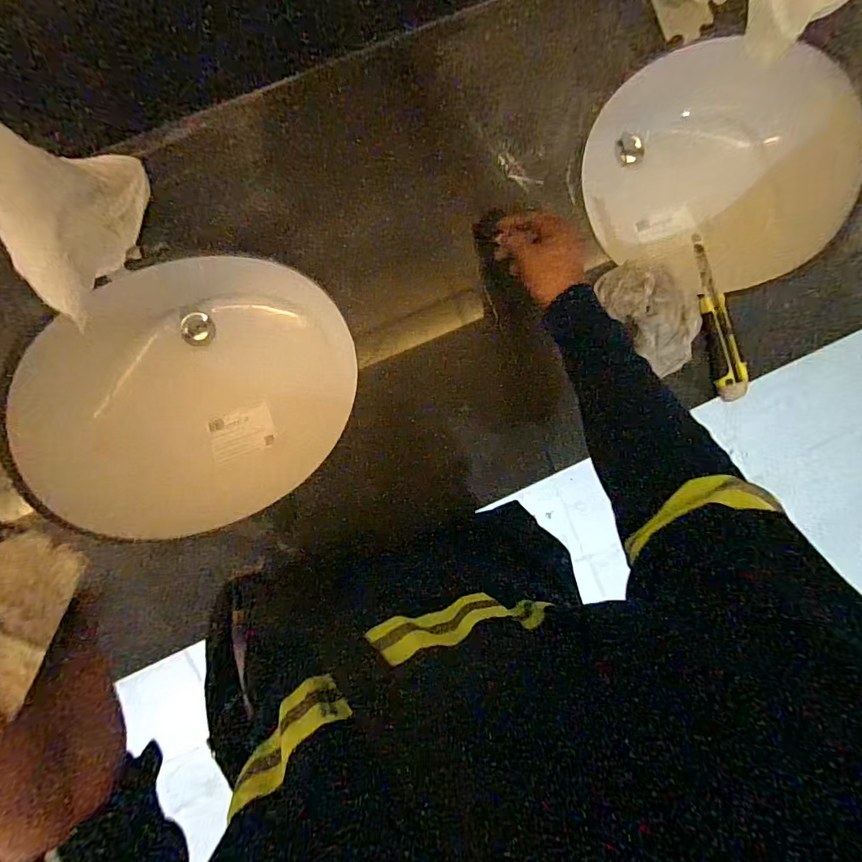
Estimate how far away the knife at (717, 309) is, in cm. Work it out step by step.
Opposite edges: (695, 235), (736, 400)
Physical span across the line of sight ≈ 22.9 cm
Span in pixels = √((736 − 695)² + (400 − 235)²) = 170 px
Focal length ≈ 470 px
Distance = focal length × physical span ÷ span in pixels = 470 × 22.9 ÷ 170 = 63.3 cm
